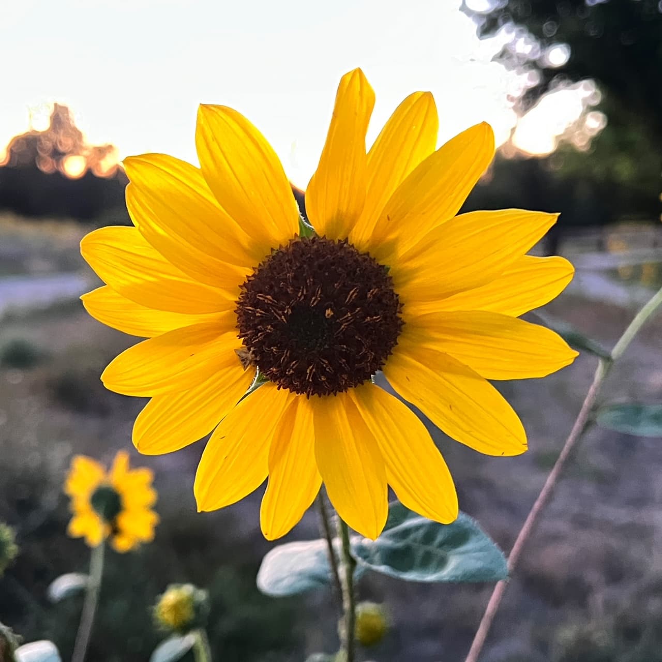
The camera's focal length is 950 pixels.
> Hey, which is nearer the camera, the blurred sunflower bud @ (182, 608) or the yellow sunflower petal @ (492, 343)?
the yellow sunflower petal
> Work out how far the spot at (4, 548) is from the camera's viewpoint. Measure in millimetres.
~256 mm
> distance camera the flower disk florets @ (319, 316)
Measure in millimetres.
~187 mm
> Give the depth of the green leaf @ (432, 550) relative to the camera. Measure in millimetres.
~187 mm
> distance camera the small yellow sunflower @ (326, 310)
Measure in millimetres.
~185 mm
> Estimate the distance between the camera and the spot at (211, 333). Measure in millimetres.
~188 mm
